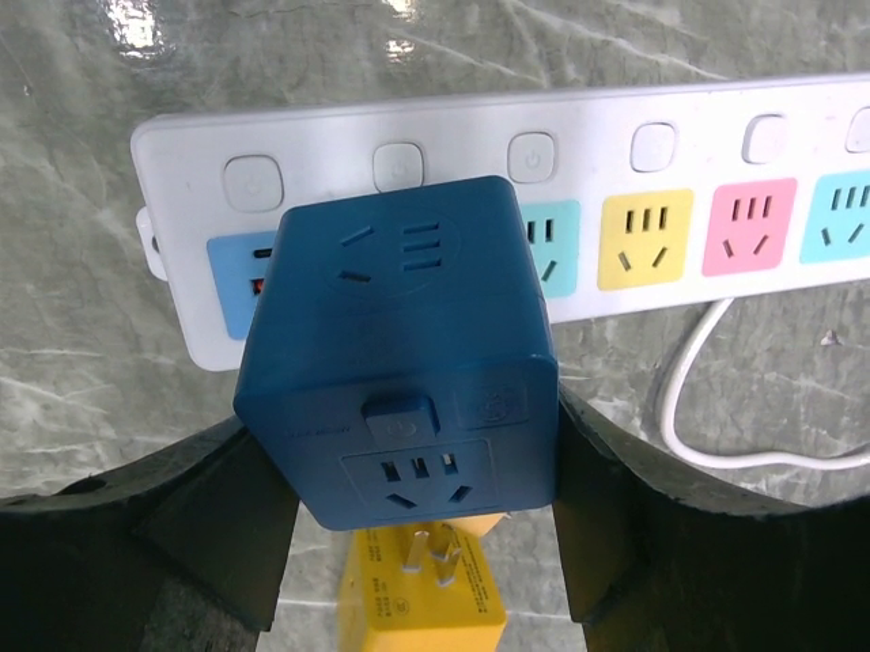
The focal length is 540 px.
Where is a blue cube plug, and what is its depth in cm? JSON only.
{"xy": [397, 393], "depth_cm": 9.5}
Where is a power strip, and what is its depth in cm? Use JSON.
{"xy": [677, 196], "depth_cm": 18.2}
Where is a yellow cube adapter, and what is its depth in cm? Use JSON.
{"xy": [418, 584], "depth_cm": 22.3}
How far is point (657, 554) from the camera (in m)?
0.065
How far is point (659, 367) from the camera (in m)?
0.257
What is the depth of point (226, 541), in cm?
9.3
